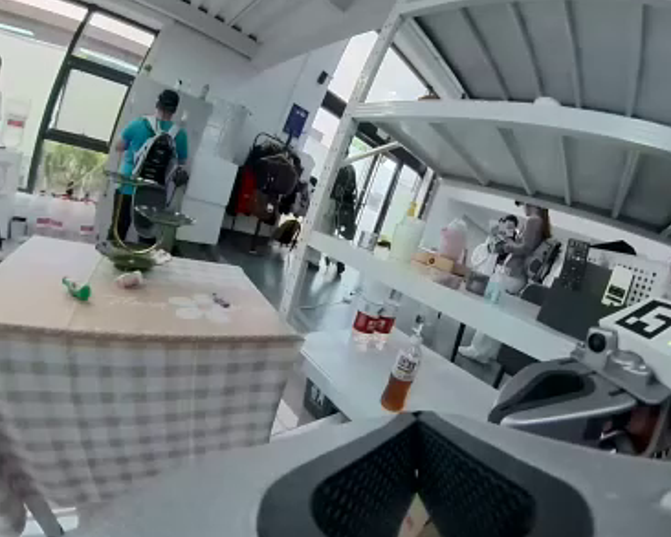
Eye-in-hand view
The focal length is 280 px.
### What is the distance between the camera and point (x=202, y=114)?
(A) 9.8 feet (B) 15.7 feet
(A) 9.8 feet

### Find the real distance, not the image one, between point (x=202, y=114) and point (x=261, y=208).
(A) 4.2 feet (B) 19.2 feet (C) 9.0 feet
(A) 4.2 feet

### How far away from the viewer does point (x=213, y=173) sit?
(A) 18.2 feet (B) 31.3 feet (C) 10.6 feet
(C) 10.6 feet

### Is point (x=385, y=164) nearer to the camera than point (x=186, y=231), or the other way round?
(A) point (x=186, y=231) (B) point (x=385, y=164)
(A) point (x=186, y=231)

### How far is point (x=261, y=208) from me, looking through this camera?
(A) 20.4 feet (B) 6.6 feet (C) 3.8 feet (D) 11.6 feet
(D) 11.6 feet

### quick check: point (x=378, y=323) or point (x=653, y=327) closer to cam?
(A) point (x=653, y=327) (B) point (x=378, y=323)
(A) point (x=653, y=327)

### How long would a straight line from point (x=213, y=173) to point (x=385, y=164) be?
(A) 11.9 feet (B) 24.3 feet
(A) 11.9 feet

